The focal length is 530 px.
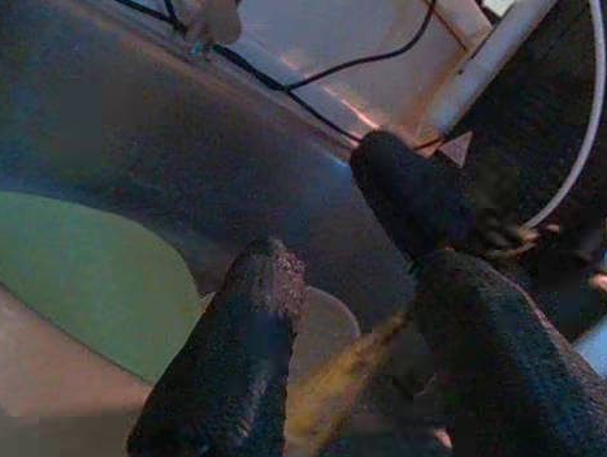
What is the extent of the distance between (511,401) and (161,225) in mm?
492

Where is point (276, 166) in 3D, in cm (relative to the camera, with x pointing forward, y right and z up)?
(56.6, -2.9, 6.7)

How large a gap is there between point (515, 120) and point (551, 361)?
1.939 feet

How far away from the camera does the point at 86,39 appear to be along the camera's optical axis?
15.77 inches

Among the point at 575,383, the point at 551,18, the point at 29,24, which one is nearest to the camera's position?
the point at 575,383

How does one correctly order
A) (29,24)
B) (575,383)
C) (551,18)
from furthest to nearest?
(551,18) > (29,24) > (575,383)

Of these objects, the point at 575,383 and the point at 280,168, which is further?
the point at 280,168

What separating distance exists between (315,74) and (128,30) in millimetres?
262

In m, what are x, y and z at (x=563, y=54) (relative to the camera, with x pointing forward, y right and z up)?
(0.590, 0.299, 0.200)

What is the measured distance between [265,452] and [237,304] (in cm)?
2.3

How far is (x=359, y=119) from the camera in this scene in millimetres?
730

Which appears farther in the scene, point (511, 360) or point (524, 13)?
point (524, 13)

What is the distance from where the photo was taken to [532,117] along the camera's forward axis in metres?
0.587

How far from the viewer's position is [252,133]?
1.749 feet

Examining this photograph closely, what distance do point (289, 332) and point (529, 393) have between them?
35 mm

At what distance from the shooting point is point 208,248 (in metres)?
0.567

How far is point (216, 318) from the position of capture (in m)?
0.075

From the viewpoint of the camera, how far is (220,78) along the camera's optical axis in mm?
497

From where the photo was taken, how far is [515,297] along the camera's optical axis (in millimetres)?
78

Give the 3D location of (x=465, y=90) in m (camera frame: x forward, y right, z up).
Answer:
(0.652, 0.205, 0.173)

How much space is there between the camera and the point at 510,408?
0.063 m

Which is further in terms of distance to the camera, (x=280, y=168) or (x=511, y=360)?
(x=280, y=168)
